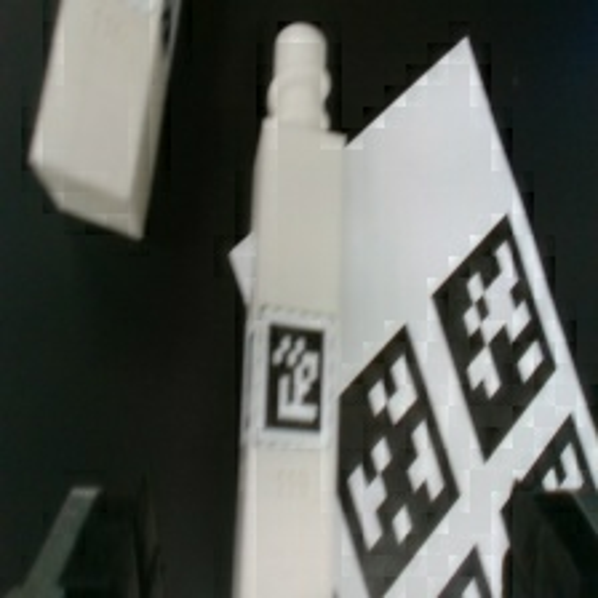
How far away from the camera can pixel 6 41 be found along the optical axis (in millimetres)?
161

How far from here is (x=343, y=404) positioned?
0.573ft

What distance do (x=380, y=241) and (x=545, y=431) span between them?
0.09 m

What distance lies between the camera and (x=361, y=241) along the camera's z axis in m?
0.18

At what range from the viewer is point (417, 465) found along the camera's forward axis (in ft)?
0.59

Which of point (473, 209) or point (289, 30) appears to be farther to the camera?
point (473, 209)

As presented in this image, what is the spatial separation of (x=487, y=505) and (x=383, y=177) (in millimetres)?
93

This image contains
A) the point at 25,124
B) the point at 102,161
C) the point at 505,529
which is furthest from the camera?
the point at 505,529

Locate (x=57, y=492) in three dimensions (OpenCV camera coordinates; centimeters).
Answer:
(-8.7, 3.9, 14.9)

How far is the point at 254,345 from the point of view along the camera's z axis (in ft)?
0.46

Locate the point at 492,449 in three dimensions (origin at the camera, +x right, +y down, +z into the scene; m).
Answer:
(0.084, 0.039, 0.188)

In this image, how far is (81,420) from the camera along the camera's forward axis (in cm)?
15.3

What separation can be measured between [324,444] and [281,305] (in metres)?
0.03

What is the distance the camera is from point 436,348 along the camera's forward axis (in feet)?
0.61

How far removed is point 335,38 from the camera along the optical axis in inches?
7.55

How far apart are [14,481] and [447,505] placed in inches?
6.53

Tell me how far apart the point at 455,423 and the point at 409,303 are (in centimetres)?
3.5

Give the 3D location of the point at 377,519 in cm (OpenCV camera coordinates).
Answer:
(3.1, 5.2, 17.3)

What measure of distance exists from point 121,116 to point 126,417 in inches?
2.43

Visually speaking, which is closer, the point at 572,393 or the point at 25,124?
the point at 25,124

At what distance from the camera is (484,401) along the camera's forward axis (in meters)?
0.19

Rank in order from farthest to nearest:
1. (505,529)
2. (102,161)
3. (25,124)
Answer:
(505,529) → (25,124) → (102,161)
